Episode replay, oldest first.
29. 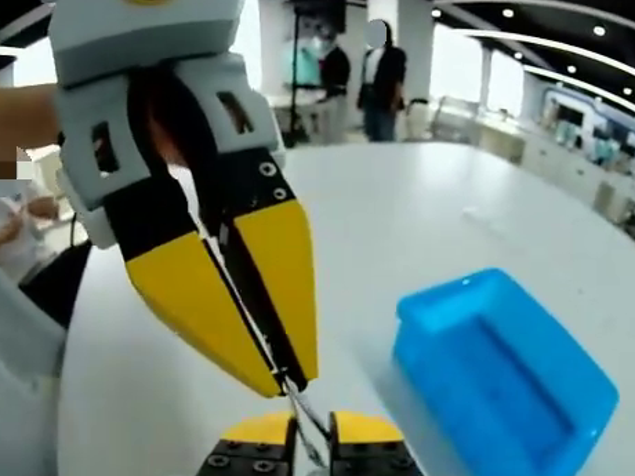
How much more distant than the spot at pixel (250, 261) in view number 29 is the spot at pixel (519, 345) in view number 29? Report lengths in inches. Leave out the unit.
4.6
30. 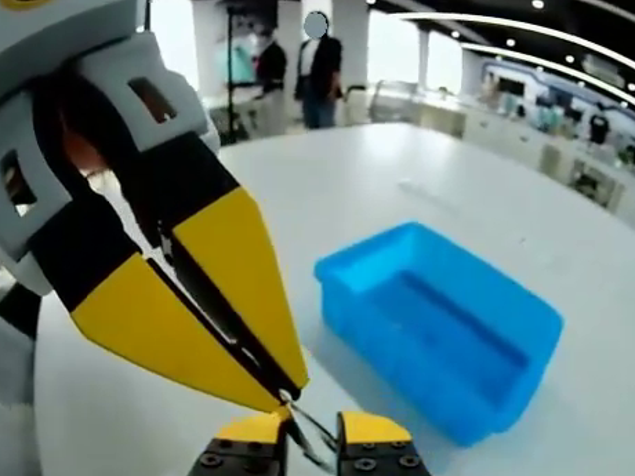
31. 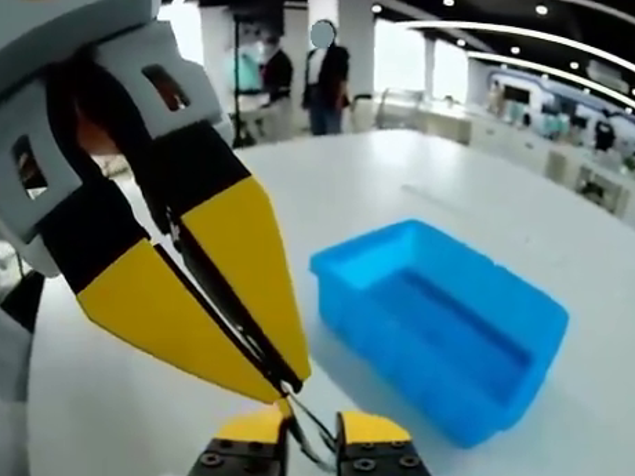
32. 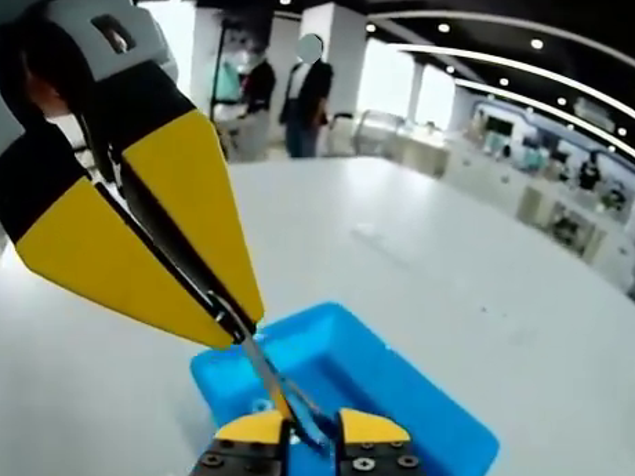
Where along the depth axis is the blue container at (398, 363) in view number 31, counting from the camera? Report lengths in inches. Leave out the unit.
6.6
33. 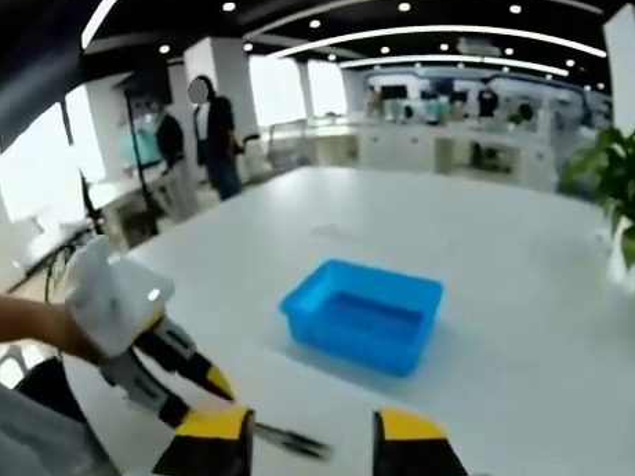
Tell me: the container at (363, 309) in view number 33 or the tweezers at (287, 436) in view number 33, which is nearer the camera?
tweezers
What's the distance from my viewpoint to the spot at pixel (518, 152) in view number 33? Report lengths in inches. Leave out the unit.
79.3
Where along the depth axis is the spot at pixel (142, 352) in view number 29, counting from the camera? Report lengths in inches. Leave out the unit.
8.1
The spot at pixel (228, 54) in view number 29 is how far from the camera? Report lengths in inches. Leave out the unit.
4.0
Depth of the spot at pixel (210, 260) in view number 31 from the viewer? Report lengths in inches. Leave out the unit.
2.4
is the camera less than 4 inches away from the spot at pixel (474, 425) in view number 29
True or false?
false
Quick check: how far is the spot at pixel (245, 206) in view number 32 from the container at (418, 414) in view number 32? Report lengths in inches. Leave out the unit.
17.5
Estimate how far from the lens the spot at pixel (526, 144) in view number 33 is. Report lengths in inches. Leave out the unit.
75.1
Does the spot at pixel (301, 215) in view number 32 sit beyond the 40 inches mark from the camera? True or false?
false
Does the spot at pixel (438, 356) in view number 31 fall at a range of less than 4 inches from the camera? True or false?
false
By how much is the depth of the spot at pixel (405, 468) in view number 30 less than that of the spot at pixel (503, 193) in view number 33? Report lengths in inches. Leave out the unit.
28.5
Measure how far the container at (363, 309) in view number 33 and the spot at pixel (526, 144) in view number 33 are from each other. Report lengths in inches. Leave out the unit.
96.3
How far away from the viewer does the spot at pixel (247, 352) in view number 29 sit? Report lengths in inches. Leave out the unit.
2.7
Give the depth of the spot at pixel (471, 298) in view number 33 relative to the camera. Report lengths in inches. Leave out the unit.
15.0
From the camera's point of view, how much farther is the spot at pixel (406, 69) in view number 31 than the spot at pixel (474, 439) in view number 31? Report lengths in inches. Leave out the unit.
159.1
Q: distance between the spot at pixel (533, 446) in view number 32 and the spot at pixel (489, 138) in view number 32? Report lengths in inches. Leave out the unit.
199.8
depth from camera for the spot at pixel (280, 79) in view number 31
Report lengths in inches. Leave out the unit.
88.3
